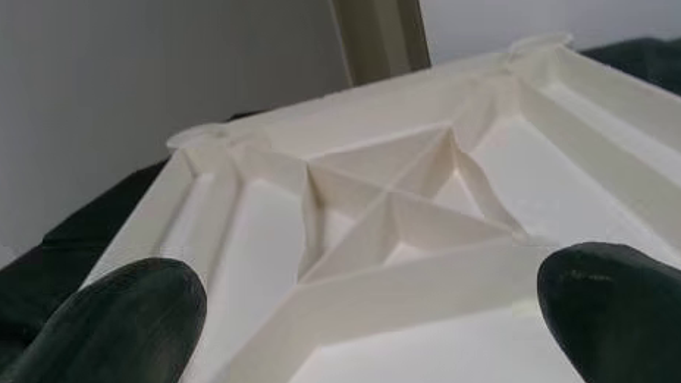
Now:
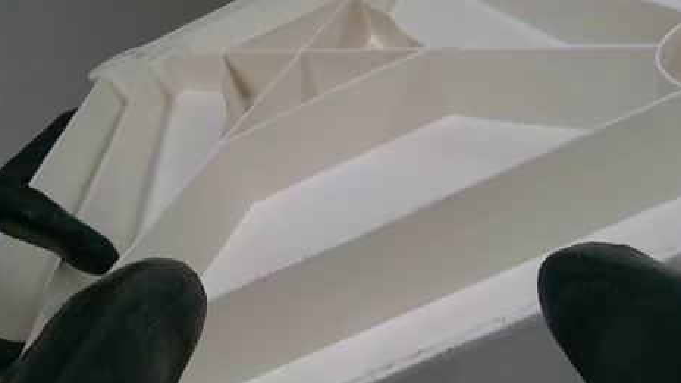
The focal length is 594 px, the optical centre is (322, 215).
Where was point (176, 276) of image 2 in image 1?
on the gripper
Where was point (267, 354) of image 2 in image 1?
out of view
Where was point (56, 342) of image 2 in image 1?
on the gripper
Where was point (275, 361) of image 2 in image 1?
out of view
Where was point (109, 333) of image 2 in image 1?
on the gripper
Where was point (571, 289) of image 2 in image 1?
on the gripper
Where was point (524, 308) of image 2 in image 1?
out of view
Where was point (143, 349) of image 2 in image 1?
on the gripper
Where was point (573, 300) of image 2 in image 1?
on the gripper
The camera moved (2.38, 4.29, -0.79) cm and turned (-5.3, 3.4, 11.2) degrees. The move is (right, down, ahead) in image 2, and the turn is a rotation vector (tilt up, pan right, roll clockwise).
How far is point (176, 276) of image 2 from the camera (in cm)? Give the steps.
Same point in image 1: it moves with the camera, so can't triangulate
Depth ~ 9.4 cm
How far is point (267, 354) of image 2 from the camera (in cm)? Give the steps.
Same point in image 1: out of view, so can't triangulate
Depth ~ 14.6 cm
